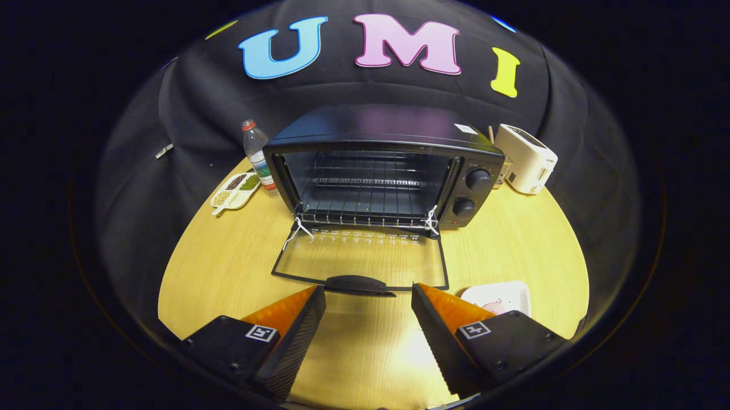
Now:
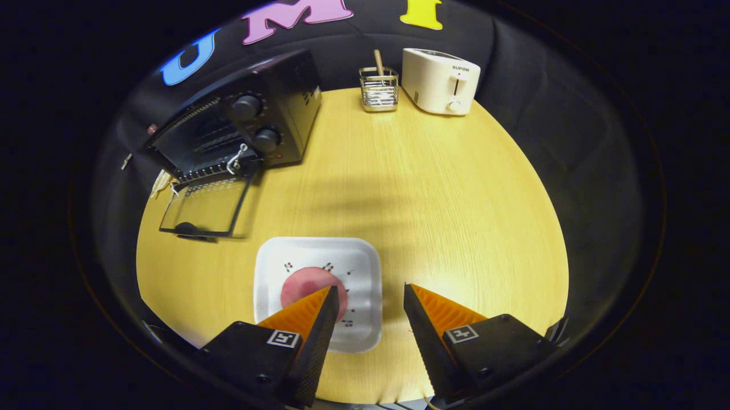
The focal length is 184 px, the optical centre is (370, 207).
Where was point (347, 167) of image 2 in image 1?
[497, 237]
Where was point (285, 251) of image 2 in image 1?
[480, 299]
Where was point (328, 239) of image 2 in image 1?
[506, 286]
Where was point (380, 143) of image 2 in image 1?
[506, 218]
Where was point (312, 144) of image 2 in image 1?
hidden
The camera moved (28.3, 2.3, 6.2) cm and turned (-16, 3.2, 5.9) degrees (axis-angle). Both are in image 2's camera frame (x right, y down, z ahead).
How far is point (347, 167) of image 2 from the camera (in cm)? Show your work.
Same point in image 1: (497, 237)
Lens distortion: too large to triangulate
Estimated depth ≈ 26.7 cm
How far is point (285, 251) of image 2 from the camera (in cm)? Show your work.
Same point in image 1: (480, 299)
Lens distortion: too large to triangulate
Estimated depth ≈ 20.4 cm
